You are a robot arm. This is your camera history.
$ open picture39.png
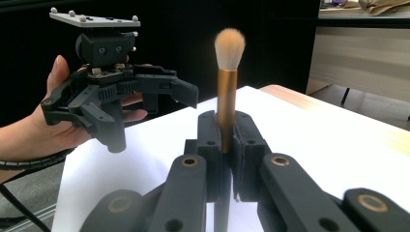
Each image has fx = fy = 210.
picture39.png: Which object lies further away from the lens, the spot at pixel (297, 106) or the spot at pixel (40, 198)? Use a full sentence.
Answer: Of the spot at pixel (297, 106) and the spot at pixel (40, 198), the more distant from the viewpoint is the spot at pixel (40, 198).
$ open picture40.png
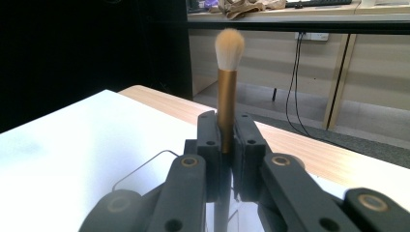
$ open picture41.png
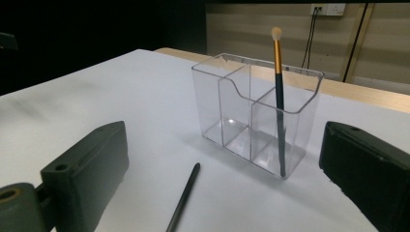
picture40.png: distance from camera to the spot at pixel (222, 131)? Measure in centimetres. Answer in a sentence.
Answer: The camera's distance to the spot at pixel (222, 131) comes out to 9cm.
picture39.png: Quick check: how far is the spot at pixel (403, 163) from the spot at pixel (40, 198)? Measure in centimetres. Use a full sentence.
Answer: Between the spot at pixel (403, 163) and the spot at pixel (40, 198), the distance is 178cm.
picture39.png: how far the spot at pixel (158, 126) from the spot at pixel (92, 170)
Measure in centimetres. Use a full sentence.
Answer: As the crow flies, the spot at pixel (158, 126) to the spot at pixel (92, 170) is 17cm.
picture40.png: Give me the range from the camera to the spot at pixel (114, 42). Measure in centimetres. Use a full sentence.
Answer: The camera sees the spot at pixel (114, 42) at a depth of 134cm.
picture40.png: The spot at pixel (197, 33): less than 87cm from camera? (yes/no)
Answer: No.
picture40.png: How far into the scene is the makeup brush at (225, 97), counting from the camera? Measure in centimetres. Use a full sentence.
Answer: Measured from the camera, the makeup brush at (225, 97) is 9cm away.
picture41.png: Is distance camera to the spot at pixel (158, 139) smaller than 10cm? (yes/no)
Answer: No.
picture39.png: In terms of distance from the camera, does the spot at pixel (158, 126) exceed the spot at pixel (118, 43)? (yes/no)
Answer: Yes.
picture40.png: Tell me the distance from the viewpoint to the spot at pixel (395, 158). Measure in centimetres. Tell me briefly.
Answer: The spot at pixel (395, 158) is at a depth of 113cm.
